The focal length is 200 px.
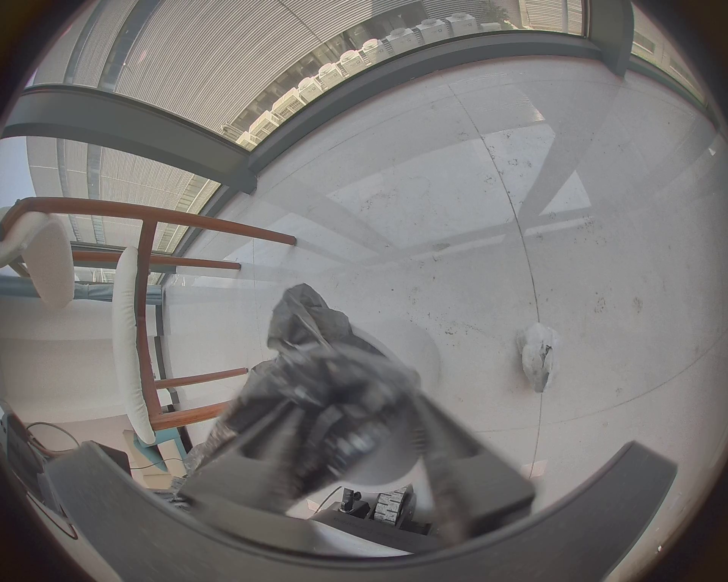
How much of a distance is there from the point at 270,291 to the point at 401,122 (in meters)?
0.653

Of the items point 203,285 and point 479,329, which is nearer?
point 479,329

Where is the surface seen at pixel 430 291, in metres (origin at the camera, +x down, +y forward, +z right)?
(-0.002, 0.394, 0.138)

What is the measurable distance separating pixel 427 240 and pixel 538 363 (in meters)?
0.314

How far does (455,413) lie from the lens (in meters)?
0.347

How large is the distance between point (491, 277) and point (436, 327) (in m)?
0.149

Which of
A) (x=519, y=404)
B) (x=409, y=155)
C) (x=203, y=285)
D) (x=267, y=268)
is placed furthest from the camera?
(x=203, y=285)

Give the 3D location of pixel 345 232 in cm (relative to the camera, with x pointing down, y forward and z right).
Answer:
(-15.6, 49.2, -4.5)

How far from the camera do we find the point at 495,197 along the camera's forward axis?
0.337 metres

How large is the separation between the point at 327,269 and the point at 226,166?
0.583 m

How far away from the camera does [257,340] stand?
64.6 centimetres

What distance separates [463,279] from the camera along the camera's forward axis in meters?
0.366

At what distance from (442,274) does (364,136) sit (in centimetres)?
46.0

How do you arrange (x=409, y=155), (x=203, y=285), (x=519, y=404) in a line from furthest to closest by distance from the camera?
(x=203, y=285), (x=409, y=155), (x=519, y=404)

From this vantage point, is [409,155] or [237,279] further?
[237,279]

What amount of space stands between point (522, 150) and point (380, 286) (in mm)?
463

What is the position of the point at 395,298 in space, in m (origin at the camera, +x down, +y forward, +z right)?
(0.012, 0.428, 0.071)

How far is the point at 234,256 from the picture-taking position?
2.456 ft

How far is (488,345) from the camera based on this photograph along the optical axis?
0.335 meters

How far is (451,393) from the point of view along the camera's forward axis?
357mm

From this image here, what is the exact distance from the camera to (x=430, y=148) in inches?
15.73

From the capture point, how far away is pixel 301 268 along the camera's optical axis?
0.557 meters
